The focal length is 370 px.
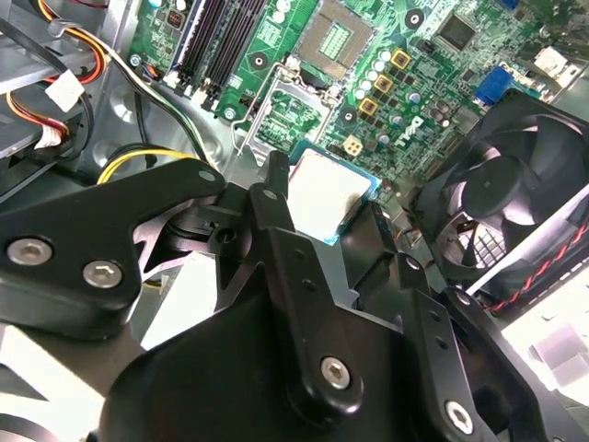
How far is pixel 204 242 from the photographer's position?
107mm

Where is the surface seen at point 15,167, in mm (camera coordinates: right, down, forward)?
(-172, -32, 222)

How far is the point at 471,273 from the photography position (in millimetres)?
176

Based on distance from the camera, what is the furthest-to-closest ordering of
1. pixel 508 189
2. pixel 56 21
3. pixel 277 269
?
pixel 56 21, pixel 508 189, pixel 277 269

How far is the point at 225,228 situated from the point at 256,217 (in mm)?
15

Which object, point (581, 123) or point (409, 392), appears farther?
point (581, 123)

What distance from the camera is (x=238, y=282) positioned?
9.7 cm

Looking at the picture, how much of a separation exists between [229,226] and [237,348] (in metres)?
0.049

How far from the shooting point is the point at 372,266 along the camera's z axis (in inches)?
5.07

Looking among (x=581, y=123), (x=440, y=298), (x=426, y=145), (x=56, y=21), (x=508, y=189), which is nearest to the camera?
(x=440, y=298)

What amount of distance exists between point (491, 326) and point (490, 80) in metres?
0.208

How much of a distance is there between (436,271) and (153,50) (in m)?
0.241

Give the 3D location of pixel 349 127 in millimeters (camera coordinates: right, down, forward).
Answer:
(42, -69, 276)

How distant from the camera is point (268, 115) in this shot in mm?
273

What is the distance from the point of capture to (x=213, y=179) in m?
0.108

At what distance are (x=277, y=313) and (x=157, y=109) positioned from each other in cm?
25.1

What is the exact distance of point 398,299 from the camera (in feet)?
0.341

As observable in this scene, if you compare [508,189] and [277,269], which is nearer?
[277,269]

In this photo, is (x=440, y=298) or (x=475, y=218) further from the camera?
(x=475, y=218)

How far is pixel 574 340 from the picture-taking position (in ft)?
0.817

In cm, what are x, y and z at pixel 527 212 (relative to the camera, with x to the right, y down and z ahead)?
(11.3, -0.3, 17.4)

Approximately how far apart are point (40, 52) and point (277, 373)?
0.687 feet

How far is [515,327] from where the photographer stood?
0.537 feet
